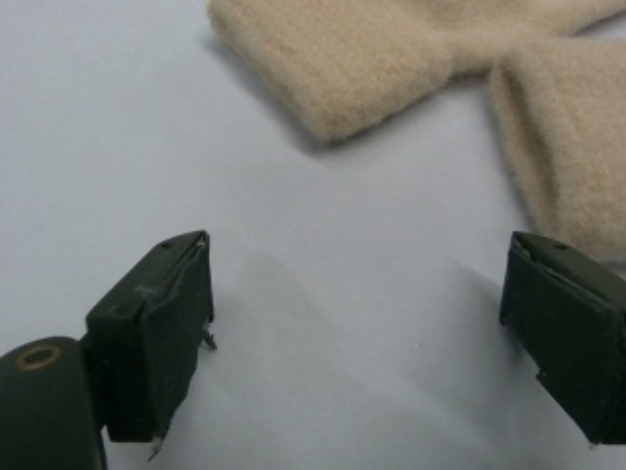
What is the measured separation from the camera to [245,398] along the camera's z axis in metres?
0.097

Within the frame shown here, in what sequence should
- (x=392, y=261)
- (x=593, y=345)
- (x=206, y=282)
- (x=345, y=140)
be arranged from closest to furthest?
(x=593, y=345) < (x=206, y=282) < (x=392, y=261) < (x=345, y=140)

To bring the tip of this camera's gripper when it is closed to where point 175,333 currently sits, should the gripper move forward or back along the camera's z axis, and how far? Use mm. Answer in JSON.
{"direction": "back", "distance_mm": 40}

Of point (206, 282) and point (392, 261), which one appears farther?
point (392, 261)

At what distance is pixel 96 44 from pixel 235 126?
7.0 centimetres

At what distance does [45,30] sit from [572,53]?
18.5 cm

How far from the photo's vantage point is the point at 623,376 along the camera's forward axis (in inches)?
2.42

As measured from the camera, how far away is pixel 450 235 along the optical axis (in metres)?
0.117

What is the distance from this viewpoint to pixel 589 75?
0.117 m

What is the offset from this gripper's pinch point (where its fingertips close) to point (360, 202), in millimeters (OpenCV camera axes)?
(3, -16, 11)

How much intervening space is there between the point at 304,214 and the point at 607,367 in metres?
0.079

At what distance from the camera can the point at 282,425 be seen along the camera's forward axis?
9.4 centimetres

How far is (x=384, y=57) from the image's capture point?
0.129 metres

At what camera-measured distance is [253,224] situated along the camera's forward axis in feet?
0.392

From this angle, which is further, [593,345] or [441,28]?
[441,28]

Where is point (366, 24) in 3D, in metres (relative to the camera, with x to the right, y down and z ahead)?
(0.017, -0.068, 0.136)

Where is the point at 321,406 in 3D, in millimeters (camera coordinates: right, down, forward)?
(2, 39, 96)

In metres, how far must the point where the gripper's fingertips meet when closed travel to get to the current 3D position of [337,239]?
0.008

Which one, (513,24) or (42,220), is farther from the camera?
(513,24)

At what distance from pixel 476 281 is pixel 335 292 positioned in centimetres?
3.7

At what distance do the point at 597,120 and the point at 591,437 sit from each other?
8.2cm

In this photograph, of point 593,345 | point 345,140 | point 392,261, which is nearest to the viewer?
point 593,345

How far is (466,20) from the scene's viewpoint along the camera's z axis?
145 mm

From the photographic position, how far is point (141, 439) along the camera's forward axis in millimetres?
65

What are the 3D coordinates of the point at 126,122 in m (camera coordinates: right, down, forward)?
(-0.061, -0.037, 0.139)

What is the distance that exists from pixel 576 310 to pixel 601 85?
81 mm

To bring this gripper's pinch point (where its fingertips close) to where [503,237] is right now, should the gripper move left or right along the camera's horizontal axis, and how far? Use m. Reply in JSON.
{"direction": "right", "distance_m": 0.042}
